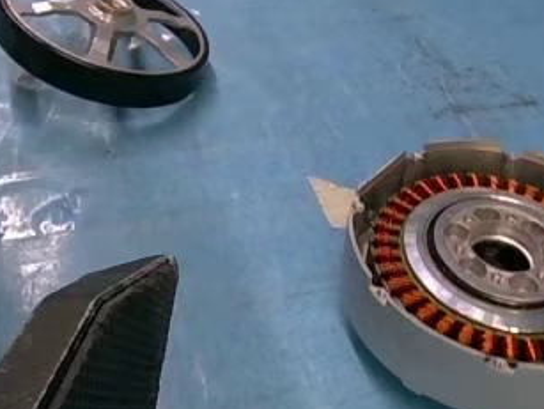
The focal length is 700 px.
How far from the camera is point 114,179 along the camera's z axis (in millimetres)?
253

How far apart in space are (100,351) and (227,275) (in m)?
0.147

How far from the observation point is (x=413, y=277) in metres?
0.192

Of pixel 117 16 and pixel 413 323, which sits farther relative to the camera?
pixel 117 16

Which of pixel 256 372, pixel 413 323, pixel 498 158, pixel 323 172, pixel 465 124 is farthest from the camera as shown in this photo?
pixel 465 124

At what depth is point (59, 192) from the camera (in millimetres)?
245

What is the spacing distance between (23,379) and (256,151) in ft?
0.679

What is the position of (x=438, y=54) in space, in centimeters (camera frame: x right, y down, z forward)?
(8.4, -7.5, 34.5)

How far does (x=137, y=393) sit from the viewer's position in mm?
86

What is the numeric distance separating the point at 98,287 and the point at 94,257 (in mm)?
143

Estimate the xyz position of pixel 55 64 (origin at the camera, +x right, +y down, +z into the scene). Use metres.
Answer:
(-0.077, -0.050, 0.258)

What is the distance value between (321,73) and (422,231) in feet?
0.448

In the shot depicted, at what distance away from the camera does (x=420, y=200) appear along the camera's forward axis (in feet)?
0.709

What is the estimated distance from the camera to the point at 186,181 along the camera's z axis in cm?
25.5

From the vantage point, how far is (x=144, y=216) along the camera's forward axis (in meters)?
0.240

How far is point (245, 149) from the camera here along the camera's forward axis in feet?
0.895

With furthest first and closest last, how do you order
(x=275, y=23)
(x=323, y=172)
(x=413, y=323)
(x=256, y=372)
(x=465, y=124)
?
(x=275, y=23), (x=465, y=124), (x=323, y=172), (x=256, y=372), (x=413, y=323)

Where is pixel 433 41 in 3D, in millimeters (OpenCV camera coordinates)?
(83, -84, 355)

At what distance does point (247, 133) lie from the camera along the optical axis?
0.280m

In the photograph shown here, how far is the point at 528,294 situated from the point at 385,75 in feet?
0.545

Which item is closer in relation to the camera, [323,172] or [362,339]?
[362,339]

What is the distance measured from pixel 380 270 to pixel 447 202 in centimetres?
3.7

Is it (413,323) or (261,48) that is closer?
(413,323)
